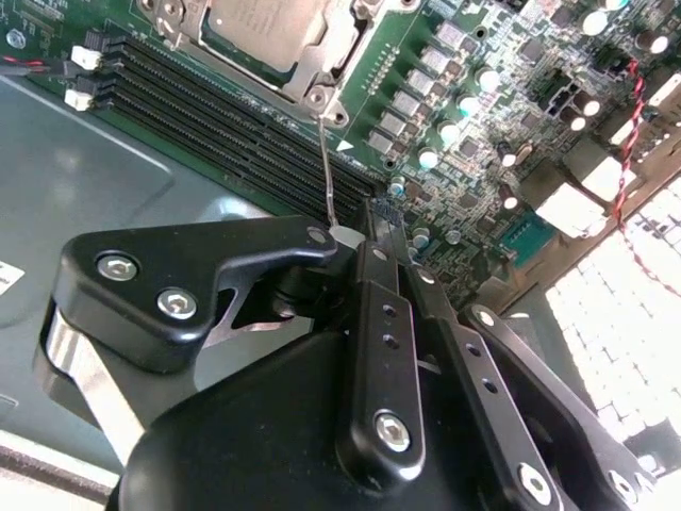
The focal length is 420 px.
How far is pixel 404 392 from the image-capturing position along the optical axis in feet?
0.238

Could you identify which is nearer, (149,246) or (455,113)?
(149,246)

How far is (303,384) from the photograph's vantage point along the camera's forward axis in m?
0.073

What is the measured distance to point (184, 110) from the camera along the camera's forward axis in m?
0.198

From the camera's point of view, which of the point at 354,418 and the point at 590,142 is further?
the point at 590,142

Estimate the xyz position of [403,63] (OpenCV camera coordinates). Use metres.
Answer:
(0.027, -0.080, 0.177)

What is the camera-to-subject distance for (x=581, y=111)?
0.169 m

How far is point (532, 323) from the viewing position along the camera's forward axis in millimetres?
184

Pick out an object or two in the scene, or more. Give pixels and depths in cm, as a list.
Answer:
- locking lever (326,160): 20.1 cm

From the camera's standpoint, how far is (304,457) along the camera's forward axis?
6.1 cm

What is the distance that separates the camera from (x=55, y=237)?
15.1 centimetres

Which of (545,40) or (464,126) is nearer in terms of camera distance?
(545,40)

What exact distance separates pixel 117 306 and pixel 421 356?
0.221 feet

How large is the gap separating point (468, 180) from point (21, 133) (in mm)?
201

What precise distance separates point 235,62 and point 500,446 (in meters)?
0.177

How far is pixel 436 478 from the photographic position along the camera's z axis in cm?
6.7

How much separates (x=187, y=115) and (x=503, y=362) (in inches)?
6.86

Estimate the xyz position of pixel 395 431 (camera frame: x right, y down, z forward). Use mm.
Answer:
(9, 27, 64)
